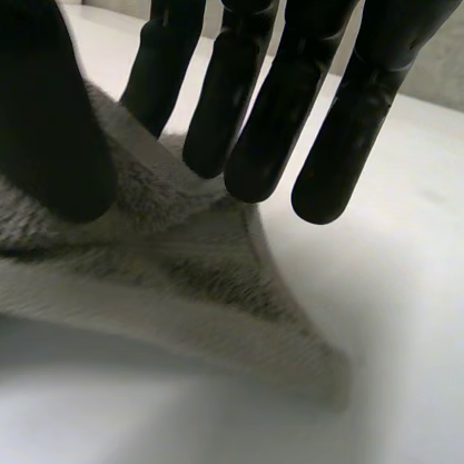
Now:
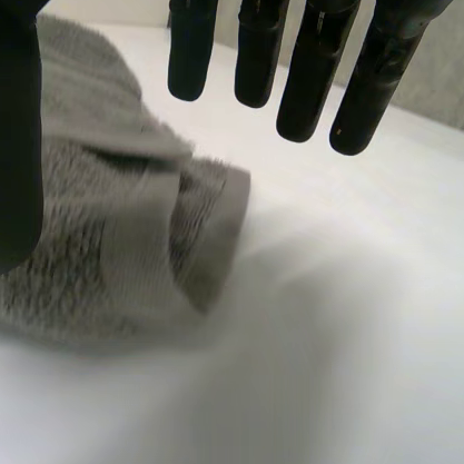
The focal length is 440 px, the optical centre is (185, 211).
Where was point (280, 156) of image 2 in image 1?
hidden
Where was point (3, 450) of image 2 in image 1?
out of view
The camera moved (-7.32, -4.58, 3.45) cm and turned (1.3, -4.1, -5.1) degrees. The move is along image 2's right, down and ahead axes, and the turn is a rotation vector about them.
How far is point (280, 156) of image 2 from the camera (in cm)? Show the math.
Match in image 1: hidden, so can't triangulate
Estimated depth: about 34.1 cm
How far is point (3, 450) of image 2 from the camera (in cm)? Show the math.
Match in image 1: out of view, so can't triangulate
Estimated depth: about 11.2 cm
